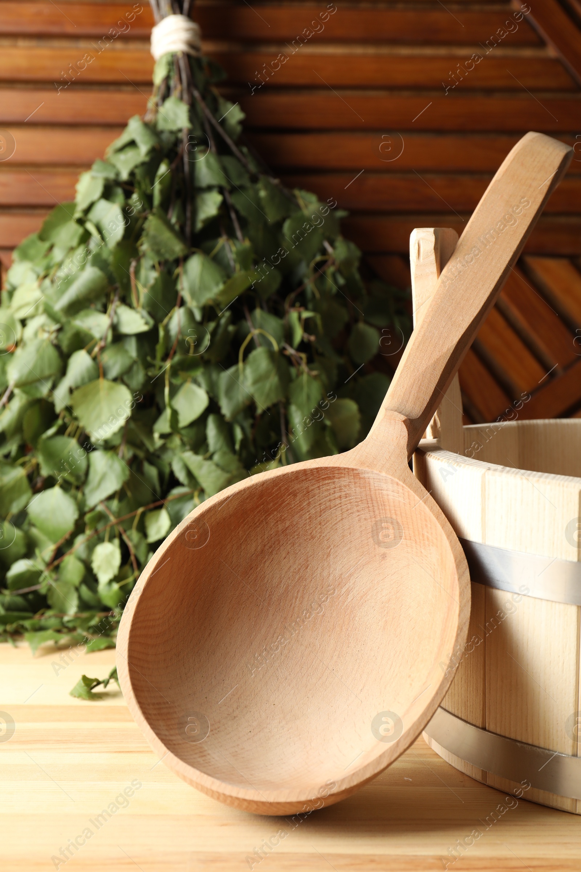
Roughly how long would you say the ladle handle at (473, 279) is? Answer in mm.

175 mm

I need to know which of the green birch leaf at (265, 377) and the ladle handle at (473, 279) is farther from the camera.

the green birch leaf

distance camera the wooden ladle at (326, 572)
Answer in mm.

514 mm

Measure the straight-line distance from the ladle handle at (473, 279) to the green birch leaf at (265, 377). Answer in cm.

18.7 cm

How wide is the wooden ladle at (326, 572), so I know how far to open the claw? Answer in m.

0.143 m

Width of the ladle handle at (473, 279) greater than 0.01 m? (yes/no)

yes

